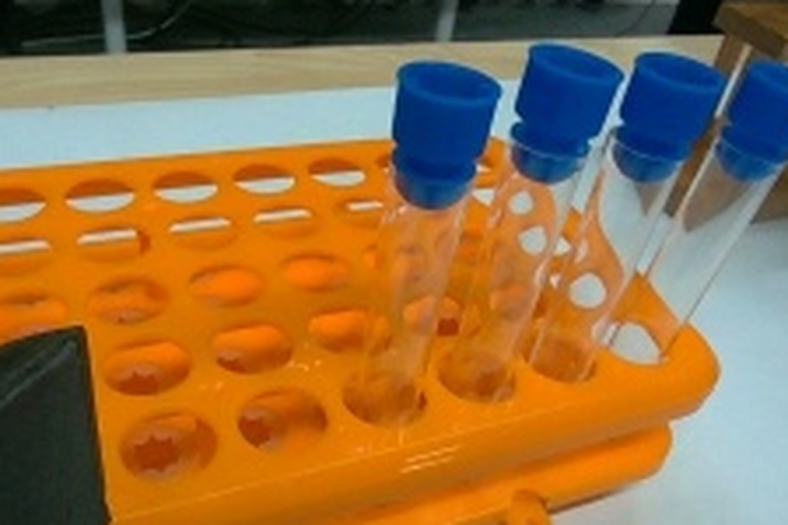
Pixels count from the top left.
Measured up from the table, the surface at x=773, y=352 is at 0 mm.
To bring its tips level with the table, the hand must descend 87 mm.
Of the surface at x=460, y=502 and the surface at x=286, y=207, the surface at x=286, y=207 is higher.
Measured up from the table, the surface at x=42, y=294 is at 47 mm.
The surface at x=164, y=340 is 48 mm above the table.
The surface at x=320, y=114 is 0 mm above the table.
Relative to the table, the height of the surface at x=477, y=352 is 56 mm.
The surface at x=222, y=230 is 47 mm above the table.
